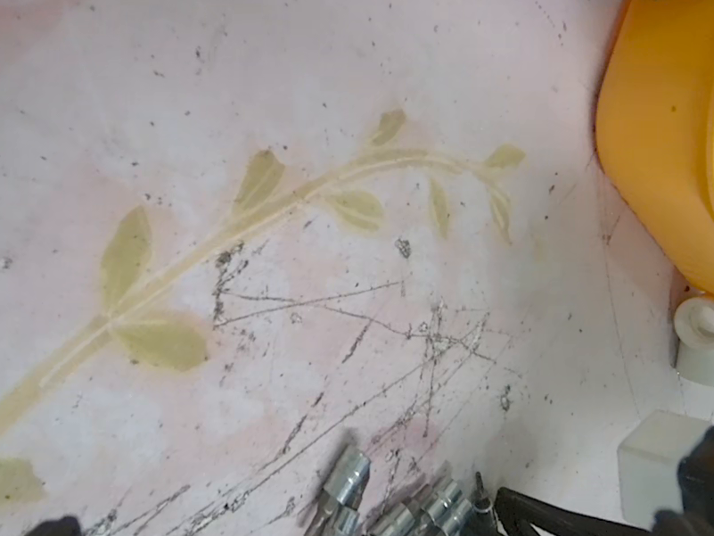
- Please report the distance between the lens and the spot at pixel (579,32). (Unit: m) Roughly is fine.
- The depth is 0.29 metres.
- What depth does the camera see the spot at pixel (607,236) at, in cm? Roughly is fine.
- Maybe 34 centimetres.
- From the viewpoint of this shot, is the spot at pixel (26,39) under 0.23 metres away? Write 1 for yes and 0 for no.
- 1
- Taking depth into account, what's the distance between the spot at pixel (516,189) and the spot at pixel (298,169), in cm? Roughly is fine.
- Around 12 centimetres, point to point.
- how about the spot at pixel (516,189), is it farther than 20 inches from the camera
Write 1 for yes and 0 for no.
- 0
